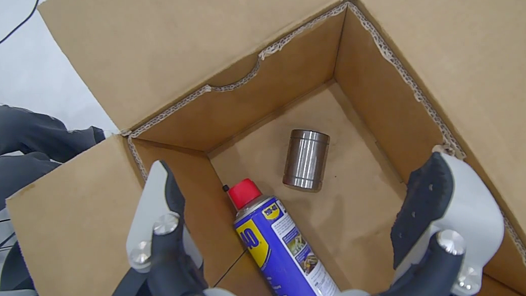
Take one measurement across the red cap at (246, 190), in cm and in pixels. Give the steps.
Real size ≈ 3.3 cm
Edge pixels: (232, 200), (255, 185)
Size in pixels = √((255 - 232)² + (200 - 185)²) = 27 px
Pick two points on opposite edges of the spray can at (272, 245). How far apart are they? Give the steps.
Real size ≈ 5.8 cm
Edge pixels: (254, 258), (297, 229)
Size in pixels = √((297 - 254)² + (258 - 229)²) = 52 px
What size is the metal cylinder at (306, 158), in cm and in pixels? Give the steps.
Real size ≈ 7.0 cm
Edge pixels: (301, 189), (311, 130)
Size in pixels = √((311 - 301)² + (189 - 130)²) = 60 px
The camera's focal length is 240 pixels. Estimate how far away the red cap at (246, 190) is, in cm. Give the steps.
Depth = focal length × real size / size in pixels = 240 × 3.3 / 27 = 29.3 cm
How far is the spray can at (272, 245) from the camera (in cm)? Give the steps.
Depth = focal length × real size / size in pixels = 240 × 5.8 / 52 = 26.8 cm
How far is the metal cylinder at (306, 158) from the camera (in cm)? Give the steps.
Depth = focal length × real size / size in pixels = 240 × 7.0 / 60 = 28.0 cm
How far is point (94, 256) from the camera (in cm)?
18.5
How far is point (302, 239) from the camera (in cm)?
28.4
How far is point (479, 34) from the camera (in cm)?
17.0
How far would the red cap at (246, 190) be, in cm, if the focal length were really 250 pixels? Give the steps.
Depth = focal length × real size / size in pixels = 250 × 3.3 / 27 = 30.6 cm
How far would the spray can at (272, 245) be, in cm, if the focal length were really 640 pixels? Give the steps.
Depth = focal length × real size / size in pixels = 640 × 5.8 / 52 = 71.4 cm
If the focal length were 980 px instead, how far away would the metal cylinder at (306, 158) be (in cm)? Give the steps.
Depth = focal length × real size / size in pixels = 980 × 7.0 / 60 = 114.3 cm
